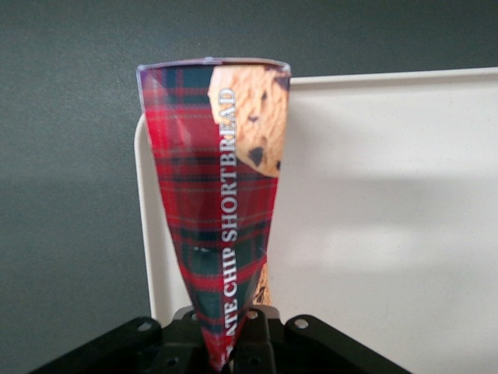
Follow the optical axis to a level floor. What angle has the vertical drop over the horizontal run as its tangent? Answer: 83 degrees
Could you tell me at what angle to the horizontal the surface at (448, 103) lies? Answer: 0 degrees
